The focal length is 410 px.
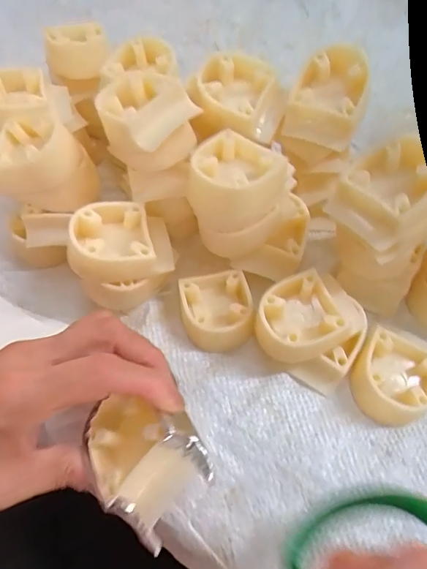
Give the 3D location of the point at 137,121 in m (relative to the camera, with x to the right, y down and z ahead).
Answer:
(-0.044, -0.094, 0.236)

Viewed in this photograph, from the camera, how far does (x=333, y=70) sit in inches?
10.60

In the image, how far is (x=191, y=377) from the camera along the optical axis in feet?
0.859

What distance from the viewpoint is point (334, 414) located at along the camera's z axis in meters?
0.252

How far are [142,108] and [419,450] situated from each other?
259 mm

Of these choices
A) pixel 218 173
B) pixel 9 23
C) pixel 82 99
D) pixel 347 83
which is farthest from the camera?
pixel 9 23

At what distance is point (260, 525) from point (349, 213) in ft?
0.595

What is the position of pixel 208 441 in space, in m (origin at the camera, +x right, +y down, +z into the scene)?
(-0.003, 0.092, 0.240)

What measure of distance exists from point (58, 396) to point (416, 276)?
0.788 feet

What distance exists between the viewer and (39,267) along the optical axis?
300mm

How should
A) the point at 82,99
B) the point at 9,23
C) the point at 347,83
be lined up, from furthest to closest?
the point at 9,23 > the point at 82,99 > the point at 347,83

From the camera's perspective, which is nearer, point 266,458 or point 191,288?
point 266,458

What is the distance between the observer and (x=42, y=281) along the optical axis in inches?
11.68

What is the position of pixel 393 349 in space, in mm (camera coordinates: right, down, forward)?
(114, 41, 259)

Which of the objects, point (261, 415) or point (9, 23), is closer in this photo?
point (261, 415)

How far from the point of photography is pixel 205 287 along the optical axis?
287 millimetres

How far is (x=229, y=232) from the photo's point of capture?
0.255 m

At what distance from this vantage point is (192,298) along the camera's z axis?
28.0 centimetres

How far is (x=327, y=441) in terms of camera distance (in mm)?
242

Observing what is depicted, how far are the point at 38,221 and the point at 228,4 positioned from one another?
1.327 ft

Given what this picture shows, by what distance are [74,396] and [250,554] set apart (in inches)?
4.99

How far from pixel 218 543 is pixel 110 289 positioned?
0.506ft

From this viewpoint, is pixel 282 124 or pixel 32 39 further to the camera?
pixel 32 39
